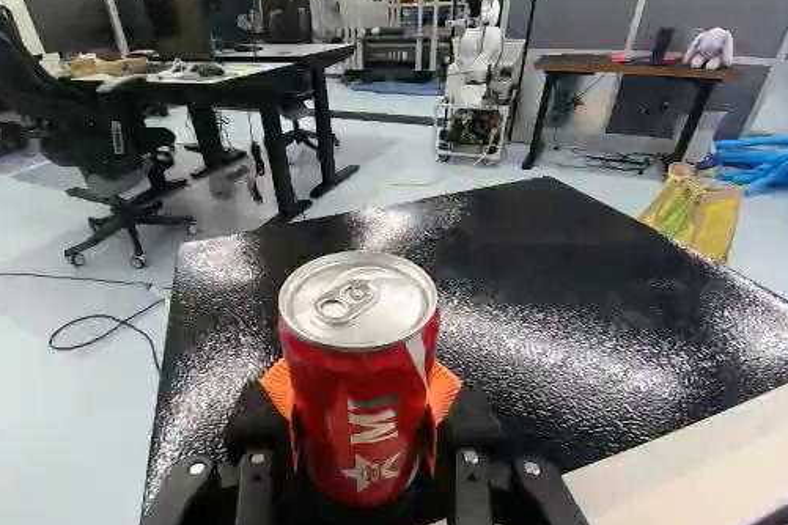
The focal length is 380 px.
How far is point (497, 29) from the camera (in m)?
2.294
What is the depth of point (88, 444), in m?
1.107
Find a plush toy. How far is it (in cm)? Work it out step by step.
Pixel: (710, 47)
Opposite edges: (707, 29), (707, 68)
Size in pixels = 68 - 29 = 39 px
Actual size ~ 20.2 cm
Distance from the camera = focal length * actual size / size in pixels = 380 * 20.2 / 39 = 196.8 cm
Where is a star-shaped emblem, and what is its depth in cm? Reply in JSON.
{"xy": [371, 472], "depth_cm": 15.4}
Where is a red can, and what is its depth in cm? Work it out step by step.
Pixel: (362, 384)
Opposite edges: (291, 378), (427, 378)
Size in pixels = 427 - 291 = 136 px
Actual size ~ 4.7 cm
Distance from the camera = focal length * actual size / size in pixels = 380 * 4.7 / 136 = 13.1 cm
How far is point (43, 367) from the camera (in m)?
1.364
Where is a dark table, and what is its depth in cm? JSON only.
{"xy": [631, 66], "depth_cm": 218.8}
